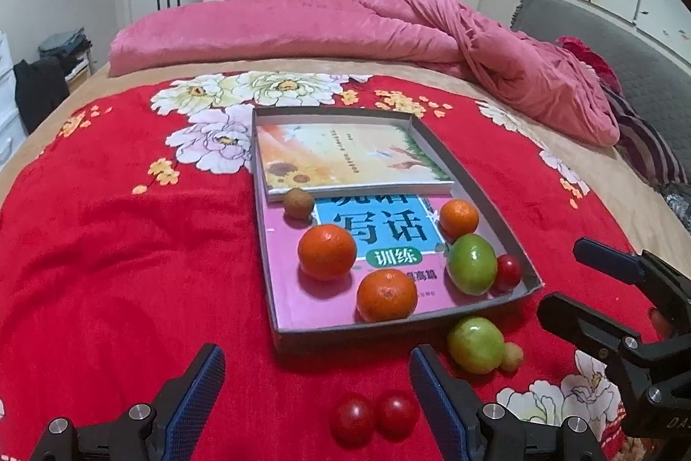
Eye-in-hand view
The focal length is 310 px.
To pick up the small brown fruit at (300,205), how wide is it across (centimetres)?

Approx. 2.6 cm.

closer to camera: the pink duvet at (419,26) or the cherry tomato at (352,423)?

The cherry tomato.

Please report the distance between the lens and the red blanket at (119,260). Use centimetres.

Approx. 23.0 cm.

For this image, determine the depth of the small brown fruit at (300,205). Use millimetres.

Approx. 252 mm.

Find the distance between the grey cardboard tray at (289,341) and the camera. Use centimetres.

Approx. 18.0 cm.

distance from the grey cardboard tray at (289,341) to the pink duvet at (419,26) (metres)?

Approx. 0.864 m.

